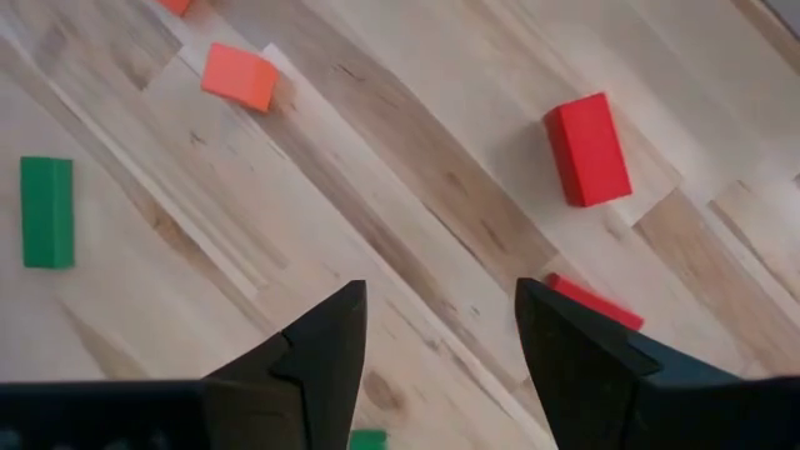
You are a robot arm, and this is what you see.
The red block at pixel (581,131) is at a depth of 22.9cm.
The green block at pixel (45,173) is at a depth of 27.0cm.
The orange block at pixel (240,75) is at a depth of 24.1cm.
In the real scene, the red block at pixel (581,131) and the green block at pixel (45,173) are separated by 34.6cm, point to point.
